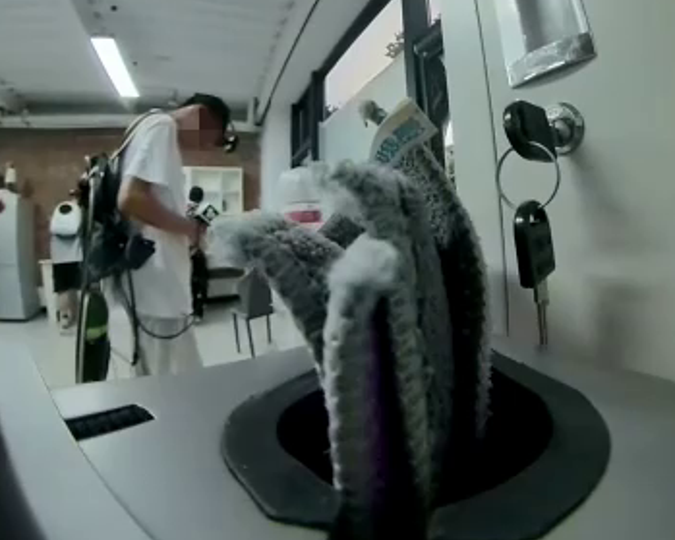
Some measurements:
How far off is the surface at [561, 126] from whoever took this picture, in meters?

0.078 m.

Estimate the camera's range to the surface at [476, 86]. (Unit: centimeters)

11.5 cm.

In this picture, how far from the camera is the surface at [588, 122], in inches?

2.8 in.

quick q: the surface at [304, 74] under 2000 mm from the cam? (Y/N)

N.

